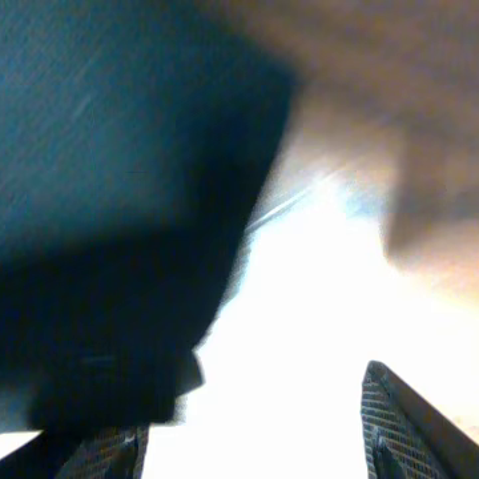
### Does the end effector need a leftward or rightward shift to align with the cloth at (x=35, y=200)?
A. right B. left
B

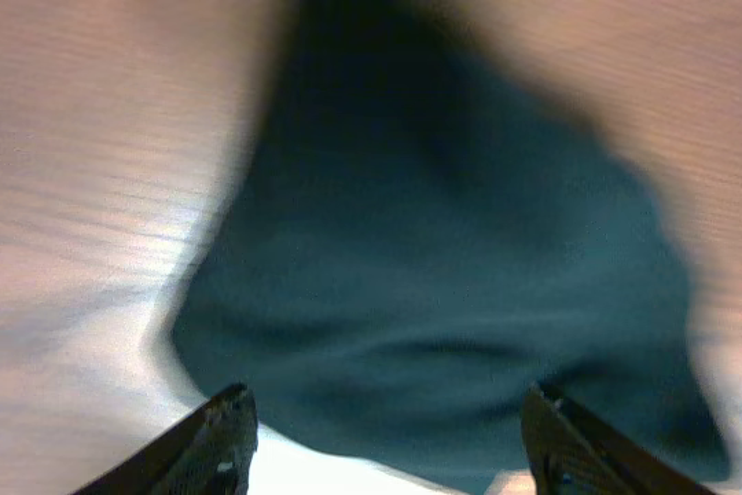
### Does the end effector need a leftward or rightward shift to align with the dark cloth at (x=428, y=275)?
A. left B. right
B

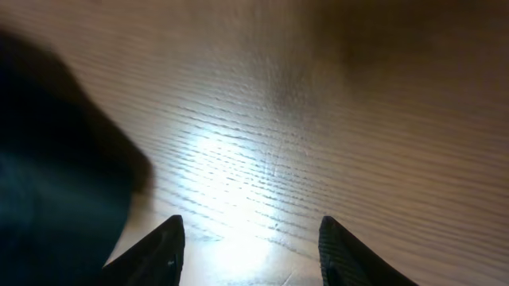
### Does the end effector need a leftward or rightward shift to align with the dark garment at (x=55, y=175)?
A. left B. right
A

